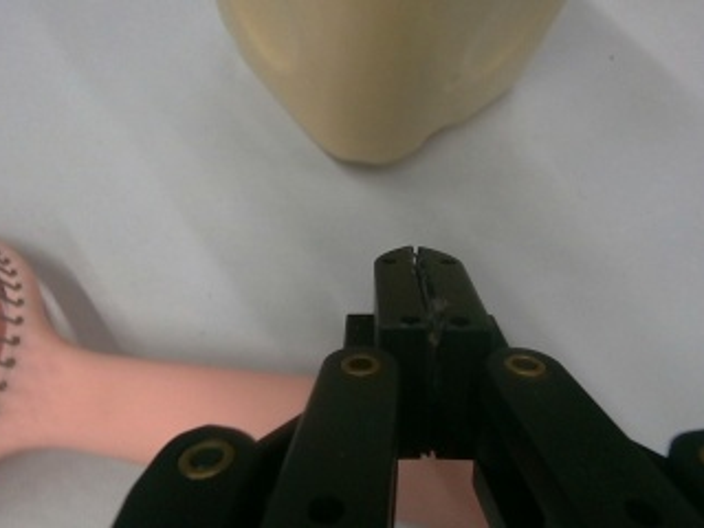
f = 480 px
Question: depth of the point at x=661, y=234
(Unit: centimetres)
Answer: About 15.0 centimetres from the camera.

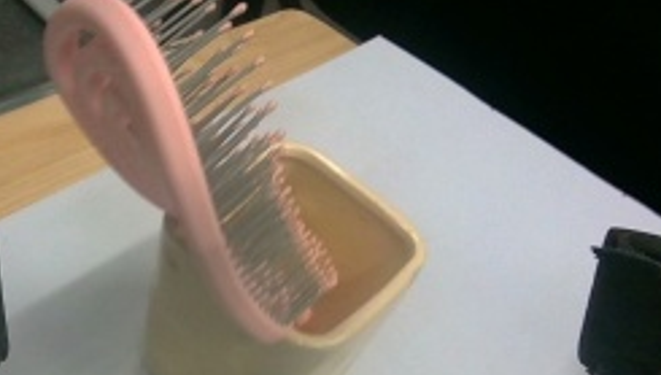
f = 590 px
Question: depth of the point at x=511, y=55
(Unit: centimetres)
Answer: About 103.2 centimetres from the camera.

